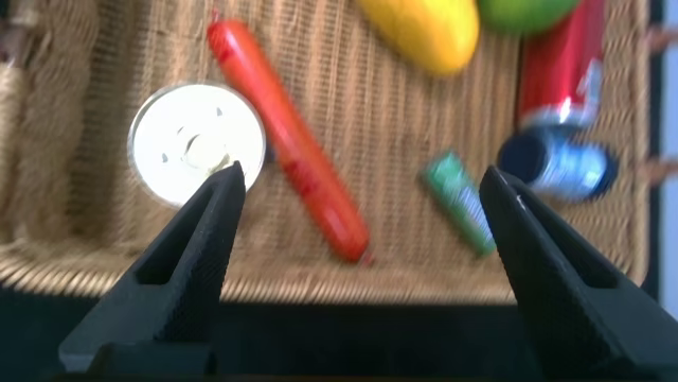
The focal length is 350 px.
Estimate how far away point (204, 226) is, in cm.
9.6
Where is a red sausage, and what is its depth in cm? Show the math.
Location: (291, 154)
Edges: (217, 20), (361, 256)
Size in the image = sqrt((361 - 217)^2 + (256 - 20)^2) = 276 px
Real size: about 17.0 cm
Depth = focal length * real size / size in the image = 350 * 17.0 / 276 = 21.6 cm
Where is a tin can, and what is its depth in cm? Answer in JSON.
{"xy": [196, 143], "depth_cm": 17.7}
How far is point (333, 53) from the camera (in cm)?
24.8
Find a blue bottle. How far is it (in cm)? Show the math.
Location: (560, 165)
Edges: (549, 193), (566, 138)
Size in the image = sqrt((566 - 549)^2 + (193 - 138)^2) = 58 px
Real size: about 4.5 cm
Depth = focal length * real size / size in the image = 350 * 4.5 / 58 = 27.2 cm
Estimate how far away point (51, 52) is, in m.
0.150
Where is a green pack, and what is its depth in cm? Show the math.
Location: (460, 202)
Edges: (435, 159), (490, 254)
Size in the image = sqrt((490 - 435)^2 + (254 - 159)^2) = 110 px
Real size: about 8.5 cm
Depth = focal length * real size / size in the image = 350 * 8.5 / 110 = 27.0 cm
